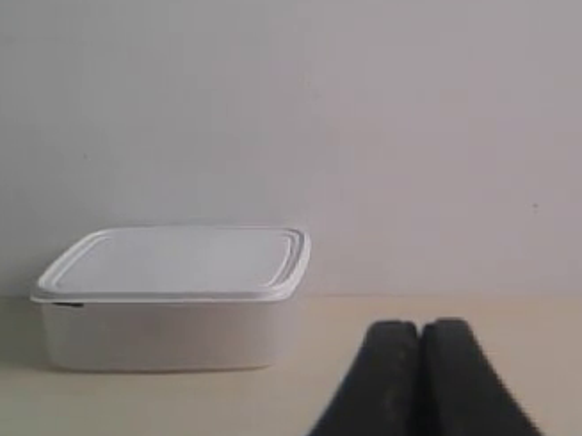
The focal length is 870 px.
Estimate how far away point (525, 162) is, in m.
0.666
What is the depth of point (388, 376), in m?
0.098
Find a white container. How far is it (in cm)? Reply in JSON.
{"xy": [175, 298], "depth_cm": 56.8}
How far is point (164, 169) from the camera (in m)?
0.663
